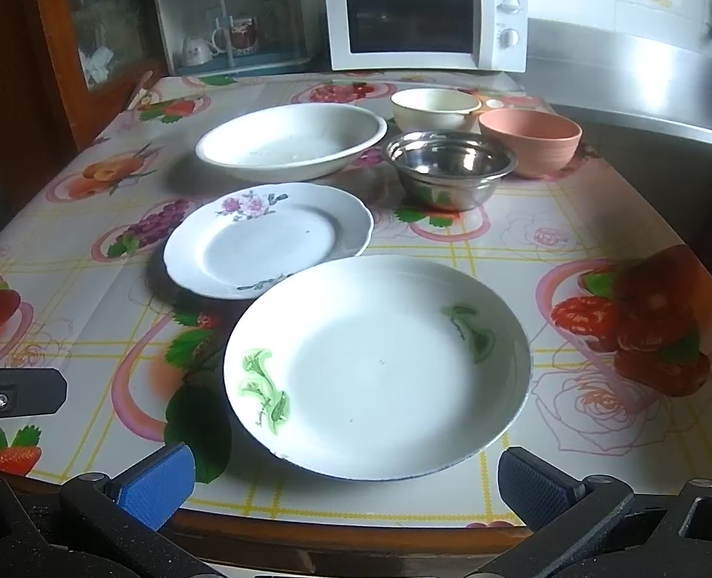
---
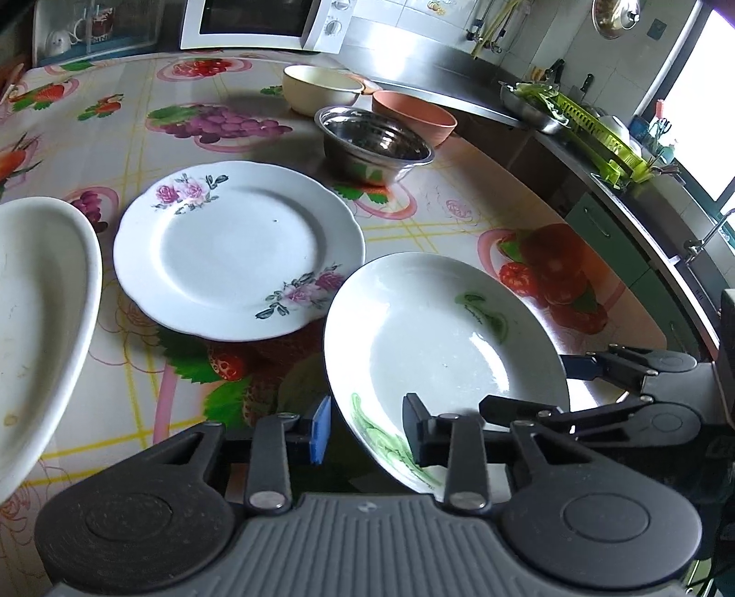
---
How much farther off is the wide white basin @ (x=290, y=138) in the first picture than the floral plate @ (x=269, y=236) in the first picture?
204 mm.
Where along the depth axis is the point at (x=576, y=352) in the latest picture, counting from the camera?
286 mm.
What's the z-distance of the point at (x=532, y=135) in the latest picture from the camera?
1045 mm.
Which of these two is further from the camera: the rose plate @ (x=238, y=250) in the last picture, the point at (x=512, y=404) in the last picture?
The rose plate @ (x=238, y=250) in the last picture.
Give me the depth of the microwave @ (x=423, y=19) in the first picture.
905 mm.
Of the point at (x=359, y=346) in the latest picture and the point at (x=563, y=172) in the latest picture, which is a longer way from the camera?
The point at (x=563, y=172) in the latest picture.
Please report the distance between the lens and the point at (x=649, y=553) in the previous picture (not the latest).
54 mm.
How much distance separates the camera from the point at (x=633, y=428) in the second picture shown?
123 mm.
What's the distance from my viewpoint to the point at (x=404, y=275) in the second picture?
236 mm.
